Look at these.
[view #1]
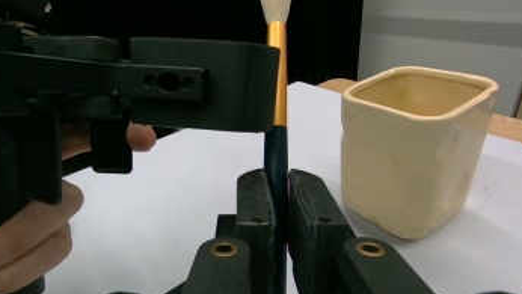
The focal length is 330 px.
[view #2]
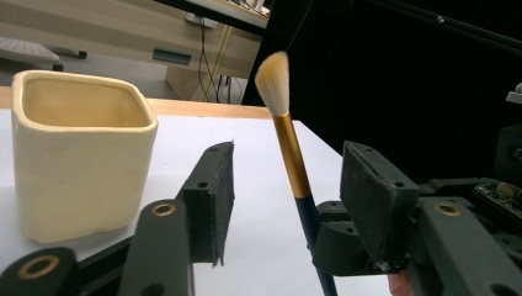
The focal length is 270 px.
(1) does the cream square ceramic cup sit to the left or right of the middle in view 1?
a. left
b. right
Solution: b.
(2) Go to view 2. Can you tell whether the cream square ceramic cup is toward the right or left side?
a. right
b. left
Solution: b.
